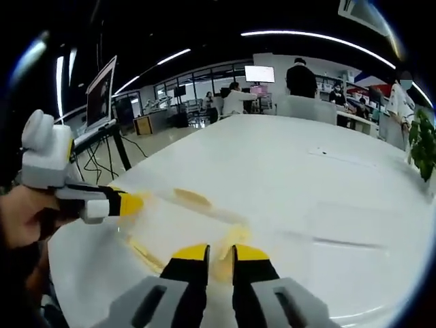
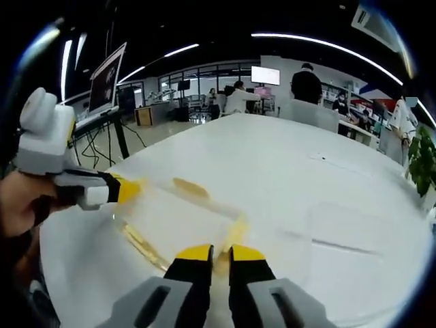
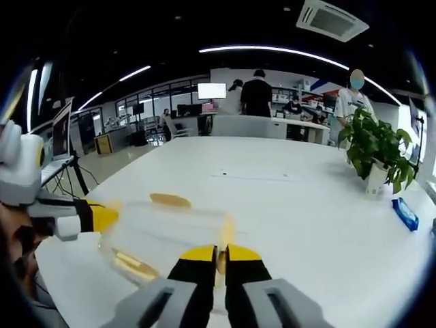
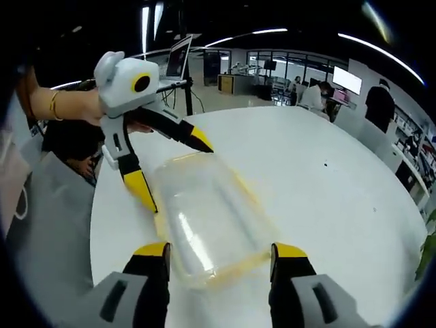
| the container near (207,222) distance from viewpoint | 18.4 cm. |
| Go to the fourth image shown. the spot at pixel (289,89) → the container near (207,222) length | 532.9 cm. |
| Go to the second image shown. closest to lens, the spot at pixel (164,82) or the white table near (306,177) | The white table near (306,177). |
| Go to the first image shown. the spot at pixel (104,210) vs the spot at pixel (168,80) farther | The spot at pixel (168,80). |
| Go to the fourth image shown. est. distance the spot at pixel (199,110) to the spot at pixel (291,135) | 297.5 cm. |
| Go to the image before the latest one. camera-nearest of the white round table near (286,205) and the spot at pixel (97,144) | The white round table near (286,205). |
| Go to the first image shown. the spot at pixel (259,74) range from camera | 223.3 cm. |
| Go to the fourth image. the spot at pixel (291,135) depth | 45.9 cm. |
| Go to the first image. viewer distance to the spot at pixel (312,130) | 52.3 cm. |
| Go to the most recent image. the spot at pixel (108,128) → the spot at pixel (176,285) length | 21.2 cm. |
